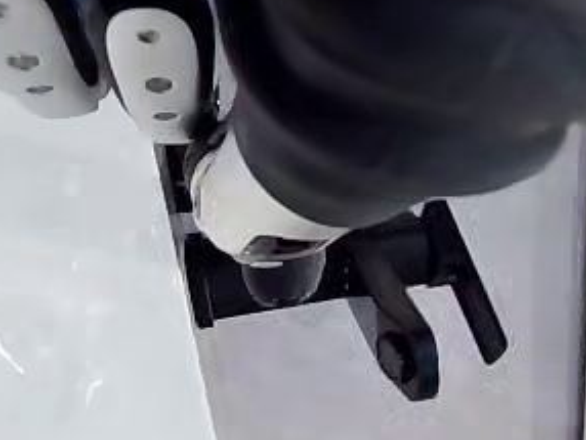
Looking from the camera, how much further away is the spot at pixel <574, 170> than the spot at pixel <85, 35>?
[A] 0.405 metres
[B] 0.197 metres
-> A
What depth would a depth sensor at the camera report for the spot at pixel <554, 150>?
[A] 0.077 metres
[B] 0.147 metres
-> A
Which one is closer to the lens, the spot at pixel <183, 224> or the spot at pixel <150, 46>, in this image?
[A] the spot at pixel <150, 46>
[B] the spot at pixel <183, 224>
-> A
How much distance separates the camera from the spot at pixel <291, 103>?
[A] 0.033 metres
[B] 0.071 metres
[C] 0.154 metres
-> B
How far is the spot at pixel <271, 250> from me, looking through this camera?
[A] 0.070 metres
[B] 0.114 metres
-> B
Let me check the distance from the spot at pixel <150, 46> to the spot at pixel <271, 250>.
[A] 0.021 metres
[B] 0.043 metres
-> B
